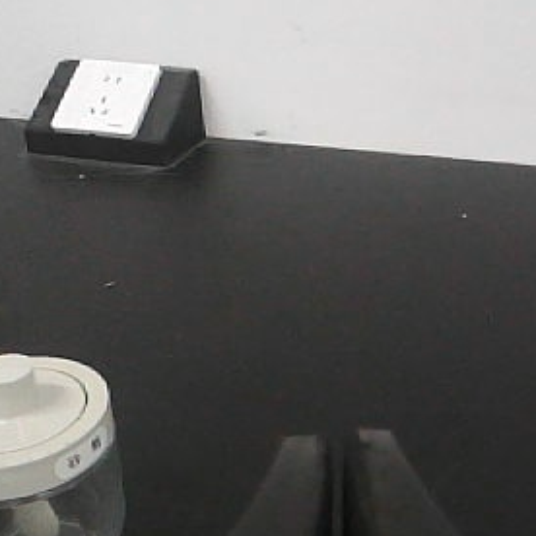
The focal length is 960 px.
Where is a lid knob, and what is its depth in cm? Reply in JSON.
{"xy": [6, 377], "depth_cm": 40.0}
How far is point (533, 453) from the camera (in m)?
0.509
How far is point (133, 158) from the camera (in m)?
0.884
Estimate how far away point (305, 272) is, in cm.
69.5
